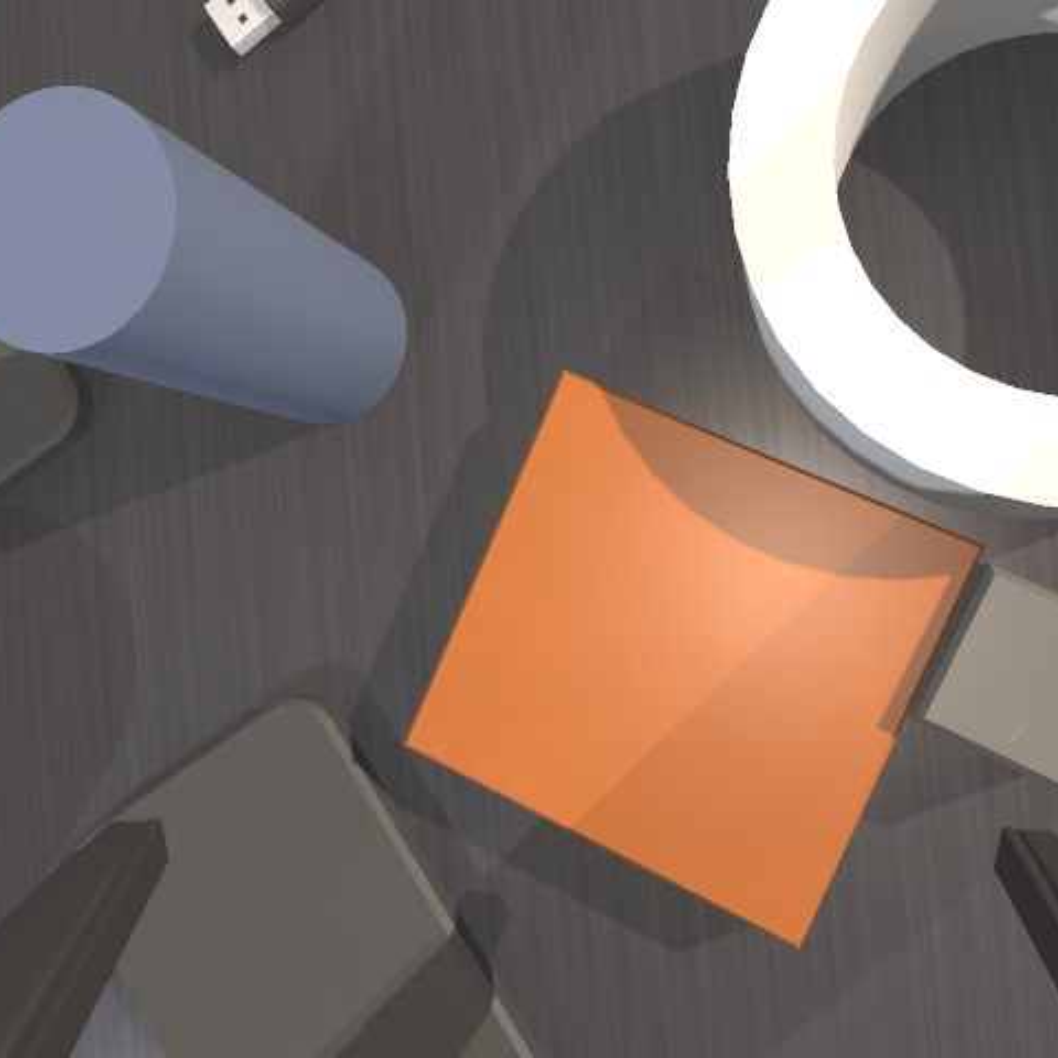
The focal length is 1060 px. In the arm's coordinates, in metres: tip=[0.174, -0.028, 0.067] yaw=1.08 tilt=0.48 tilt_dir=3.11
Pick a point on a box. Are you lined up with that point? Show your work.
Box: pixel (691, 653)
Spot straight below the gripper: (660, 742)
Error right in the image ≈ 0.006 m
Error up in the image ≈ 0.017 m
Image right, in the arm's axes = (cos(yaw), sin(yaw)) = (cos(1.08), sin(1.08)) = (0.471, 0.882)
Image up, in the arm's axes = (-sin(yaw), cos(yaw)) = (-0.882, 0.471)
Move = error right · image right + error up · image up = 0.006 · (0.471, 0.882) + 0.017 · (-0.882, 0.471) = (-0.012, 0.013) m
Target = tip + move = (0.174, -0.028) + (-0.012, 0.013) = (0.162, -0.015) m
Length of the move = √((-0.012)² + 0.013²) = 0.018 m
Lined up (within 0.02 m)? 0.018 < 0.02, so yes
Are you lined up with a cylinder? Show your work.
Cylinder: pixel (162, 263)
Spot straight below the gripper: (660, 742)
Error right in the image ≈ -0.061 m
Error up in the image ≈ 0.073 m
Image right, in the arm's axes = (cos(yaw), sin(yaw)) = (cos(1.08), sin(1.08)) = (0.471, 0.882)
Image up, in the arm's axes = (-sin(yaw), cos(yaw)) = (-0.882, 0.471)
Move = error right · image right + error up · image up = -0.061 · (0.471, 0.882) + 0.073 · (-0.882, 0.471) = (-0.093, -0.019) m
Target = tip + move = (0.174, -0.028) + (-0.093, -0.019) = (0.081, -0.047) m
Length of the move = √((-0.093)² + (-0.019)²) = 0.095 m
Lined up (within 0.02 m)? 0.095 ≥ 0.02, so no
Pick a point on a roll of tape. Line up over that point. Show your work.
Roll of tape: pixel (911, 380)
Spot straight below the gripper: (660, 742)
Error right in the image ≈ 0.040 m
Error up in the image ≈ 0.060 m
Image right, in the arm's axes = (cos(yaw), sin(yaw)) = (cos(1.08), sin(1.08)) = (0.471, 0.882)
Image up, in the arm's axes = (-sin(yaw), cos(yaw)) = (-0.882, 0.471)
Move = error right · image right + error up · image up = 0.040 · (0.471, 0.882) + 0.060 · (-0.882, 0.471) = (-0.034, 0.064) m
Target = tip + move = (0.174, -0.028) + (-0.034, 0.064) = (0.140, 0.036) m
Length of the move = √((-0.034)² + 0.064²) = 0.072 m
Lined up to begin with (within 0.02 m)? 0.072 ≥ 0.02, so no
